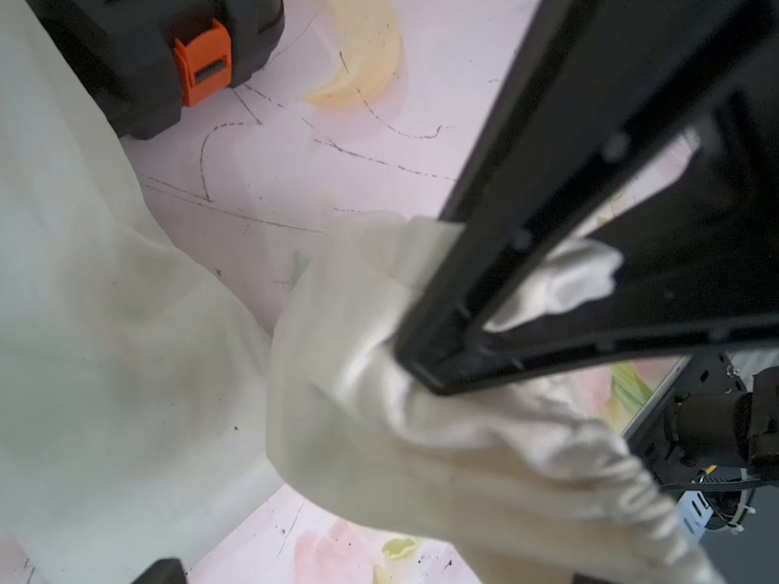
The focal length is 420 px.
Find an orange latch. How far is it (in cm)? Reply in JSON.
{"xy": [204, 58], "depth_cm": 26.2}
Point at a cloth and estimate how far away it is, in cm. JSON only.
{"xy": [82, 352], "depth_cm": 16.7}
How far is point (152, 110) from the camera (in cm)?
26.0
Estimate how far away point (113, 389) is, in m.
0.176
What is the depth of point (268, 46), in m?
0.296
